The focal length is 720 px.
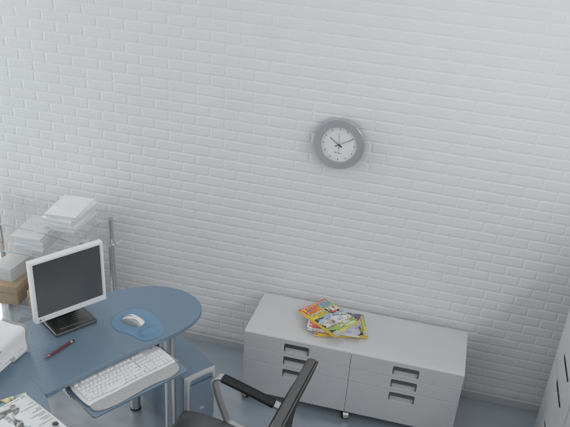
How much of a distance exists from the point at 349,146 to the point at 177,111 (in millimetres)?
1007

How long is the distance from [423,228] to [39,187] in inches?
94.5

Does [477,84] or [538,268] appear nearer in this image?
[477,84]

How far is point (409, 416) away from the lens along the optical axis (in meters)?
4.01

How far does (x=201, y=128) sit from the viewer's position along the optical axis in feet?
13.5

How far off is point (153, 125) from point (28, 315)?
61.0 inches

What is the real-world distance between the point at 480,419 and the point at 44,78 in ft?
10.6

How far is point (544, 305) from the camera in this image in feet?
13.2

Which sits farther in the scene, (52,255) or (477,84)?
(477,84)

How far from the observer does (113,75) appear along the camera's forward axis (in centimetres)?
412

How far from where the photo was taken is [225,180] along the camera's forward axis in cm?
422

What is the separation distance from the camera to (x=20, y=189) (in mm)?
4625

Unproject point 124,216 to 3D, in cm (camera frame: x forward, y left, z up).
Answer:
(451, 100, -2)

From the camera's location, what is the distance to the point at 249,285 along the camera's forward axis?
448 cm

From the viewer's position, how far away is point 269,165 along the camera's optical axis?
4.10m

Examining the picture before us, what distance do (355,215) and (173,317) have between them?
1.18m

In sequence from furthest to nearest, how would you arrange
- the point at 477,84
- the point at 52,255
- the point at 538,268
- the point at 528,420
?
1. the point at 528,420
2. the point at 538,268
3. the point at 477,84
4. the point at 52,255

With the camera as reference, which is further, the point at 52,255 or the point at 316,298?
the point at 316,298

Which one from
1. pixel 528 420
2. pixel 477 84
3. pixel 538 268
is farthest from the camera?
pixel 528 420

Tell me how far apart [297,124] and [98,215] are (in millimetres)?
1375

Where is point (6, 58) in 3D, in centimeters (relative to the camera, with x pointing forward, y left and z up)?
(425, 161, 90)

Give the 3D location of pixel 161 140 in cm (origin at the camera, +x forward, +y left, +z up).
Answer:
(421, 71, 42)

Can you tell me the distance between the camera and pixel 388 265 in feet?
13.7
